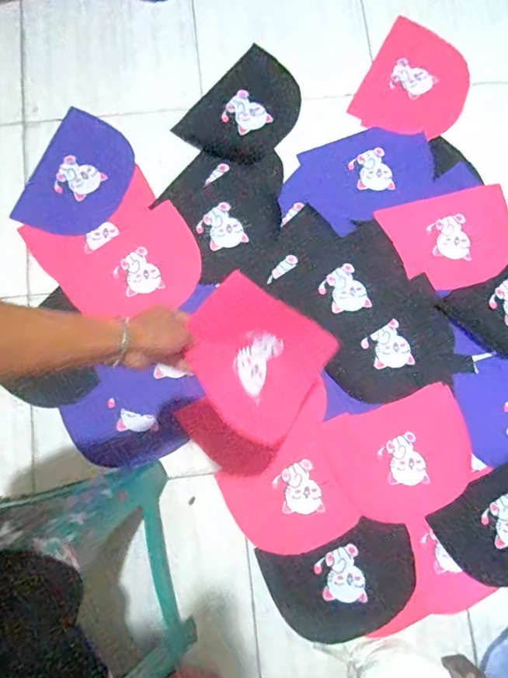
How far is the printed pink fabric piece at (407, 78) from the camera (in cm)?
111.6
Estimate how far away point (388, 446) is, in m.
0.946
